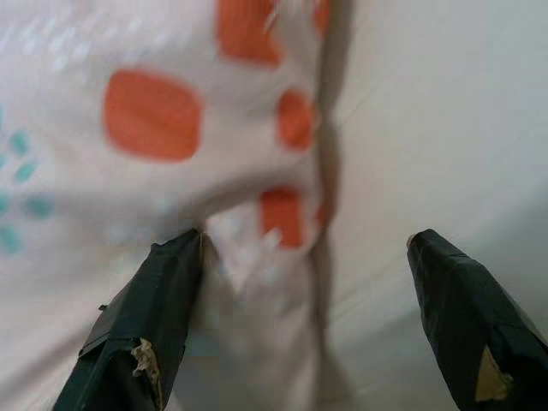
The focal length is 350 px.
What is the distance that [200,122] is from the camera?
0.311 feet

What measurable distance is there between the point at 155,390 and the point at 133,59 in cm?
8.6

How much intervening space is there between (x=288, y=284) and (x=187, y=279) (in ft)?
0.109

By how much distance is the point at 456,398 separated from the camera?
0.080m

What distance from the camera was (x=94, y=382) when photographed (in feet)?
0.195

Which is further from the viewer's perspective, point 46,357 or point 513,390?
point 46,357

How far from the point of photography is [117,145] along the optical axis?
93 millimetres

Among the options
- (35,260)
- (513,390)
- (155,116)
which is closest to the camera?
(513,390)

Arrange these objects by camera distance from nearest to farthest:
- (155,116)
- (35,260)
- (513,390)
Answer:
(513,390) < (155,116) < (35,260)

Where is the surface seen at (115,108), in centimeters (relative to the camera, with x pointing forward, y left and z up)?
(9.2, 4.2, 2.5)

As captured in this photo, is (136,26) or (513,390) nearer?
(513,390)

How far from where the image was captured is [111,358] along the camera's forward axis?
6.2 centimetres

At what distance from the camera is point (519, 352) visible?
0.205ft

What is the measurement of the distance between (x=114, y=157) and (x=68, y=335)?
0.182 ft

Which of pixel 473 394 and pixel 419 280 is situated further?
pixel 419 280

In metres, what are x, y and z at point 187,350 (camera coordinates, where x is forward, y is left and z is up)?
(0.096, 0.024, -0.041)

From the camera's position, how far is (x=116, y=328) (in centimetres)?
6.6

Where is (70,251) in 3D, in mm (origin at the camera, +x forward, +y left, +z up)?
(109, 64, -15)

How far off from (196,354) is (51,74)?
0.096m

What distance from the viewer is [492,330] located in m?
0.067

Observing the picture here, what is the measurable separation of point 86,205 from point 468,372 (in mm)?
110

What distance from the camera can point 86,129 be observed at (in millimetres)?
96

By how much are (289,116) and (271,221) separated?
31 mm
